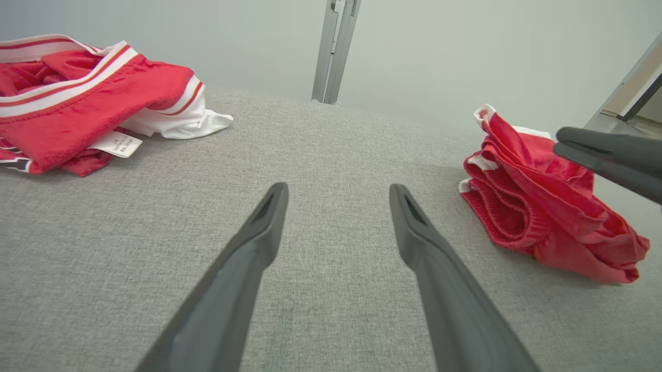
Question: Give me the depth of point [474, 55]. [inches] Just the number.
Answer: 27.7

Question: Give me the depth of point [542, 235]. [inches] Just the number.
Answer: 7.7

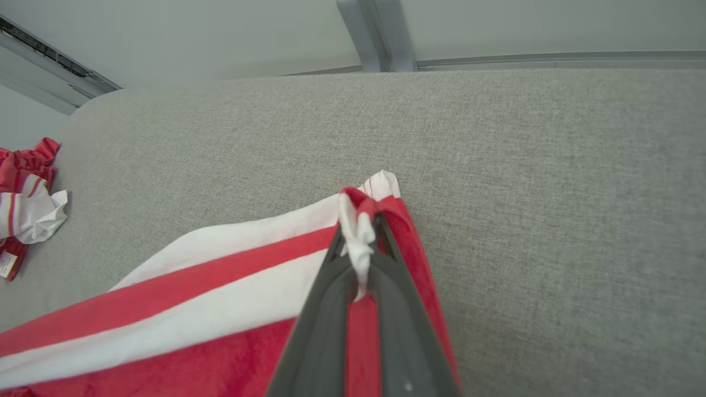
Question: Give me the depth of point [401, 103]. [inches] Just the number.
Answer: 7.7

Question: Give me the depth of point [559, 323]. [inches] Just the number.
Answer: 4.5

